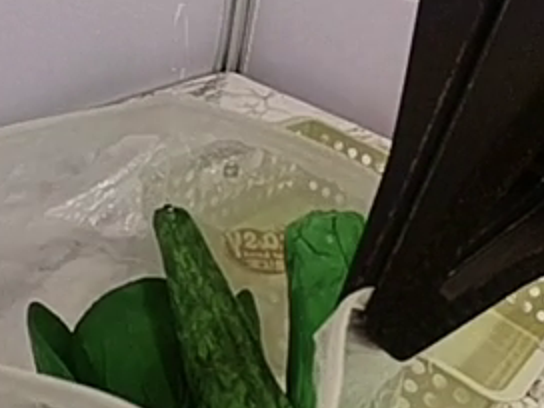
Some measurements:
Of the surface at (513, 337) and the surface at (393, 19), the lower depth value goes to the surface at (513, 337).
Comparing how far the surface at (517, 303) and the surface at (507, 143) are from the camera, the farther is the surface at (517, 303).
The direct distance between the surface at (399, 151) and the surface at (513, 337) works out to 43.6 cm.
Of the surface at (185, 355) and the surface at (399, 151), the more distant from the viewpoint is the surface at (185, 355).
